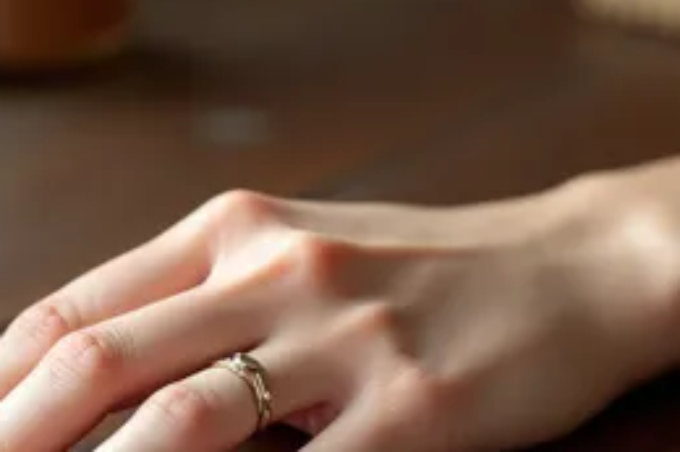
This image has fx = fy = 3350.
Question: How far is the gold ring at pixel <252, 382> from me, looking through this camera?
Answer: I'd estimate 704 millimetres.

